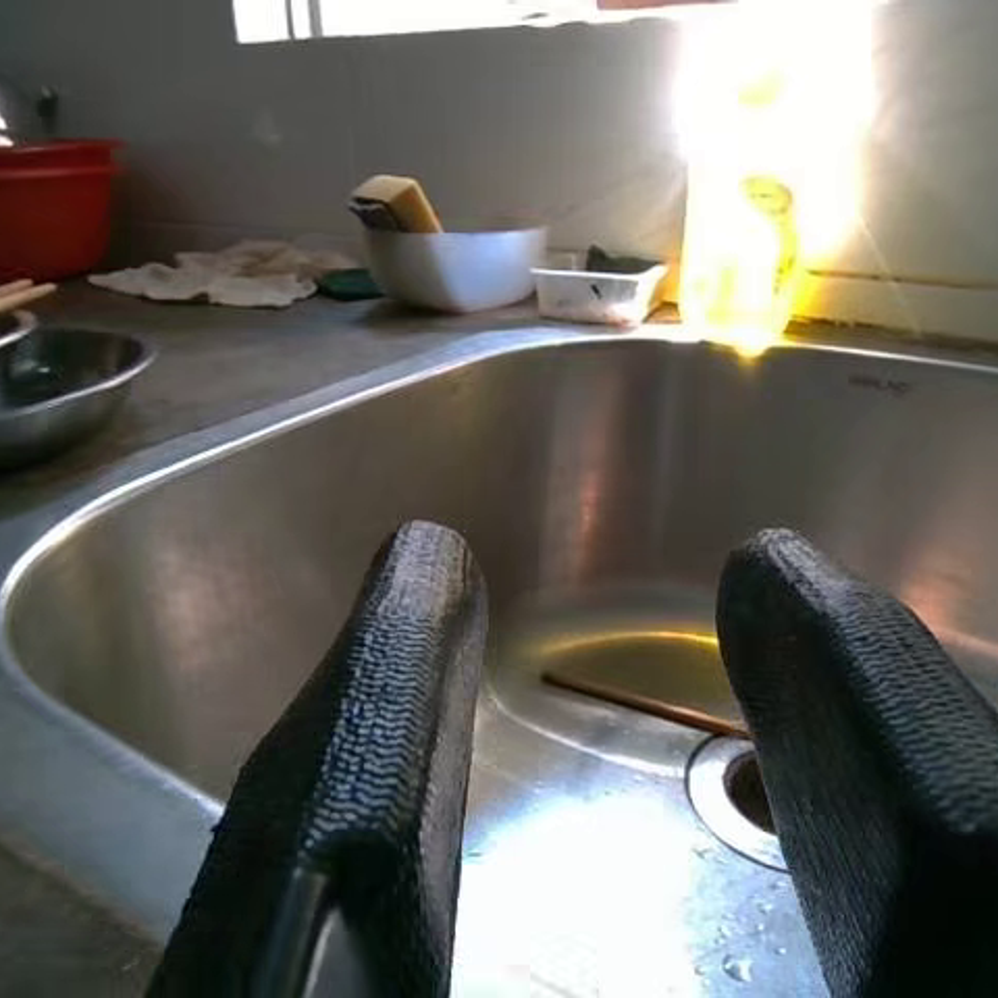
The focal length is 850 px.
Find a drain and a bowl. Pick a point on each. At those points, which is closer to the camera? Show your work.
Drain: pixel (726, 791), depth ≈ 43.6 cm
Bowl: pixel (450, 271), depth ≈ 54.4 cm
Compare the depths: 43.6 < 54.4
Answer: drain
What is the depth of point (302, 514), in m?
0.36
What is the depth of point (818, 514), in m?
0.52
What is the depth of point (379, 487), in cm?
40.6
